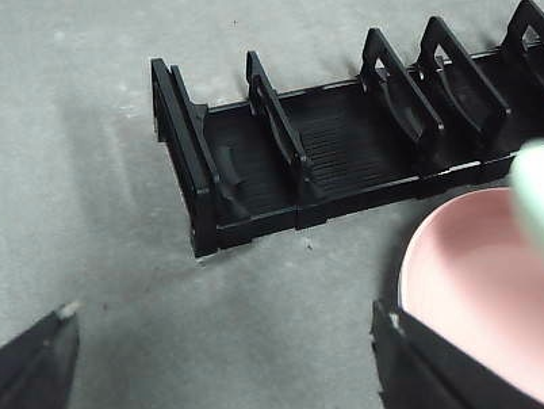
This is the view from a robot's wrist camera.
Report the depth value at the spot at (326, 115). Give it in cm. 49.4 centimeters
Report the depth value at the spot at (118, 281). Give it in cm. 40.7 centimeters
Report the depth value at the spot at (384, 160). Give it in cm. 47.5 centimeters
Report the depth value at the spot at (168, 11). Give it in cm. 55.6 centimeters
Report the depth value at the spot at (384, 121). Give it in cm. 49.3 centimeters
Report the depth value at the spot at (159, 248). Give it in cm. 42.3 centimeters
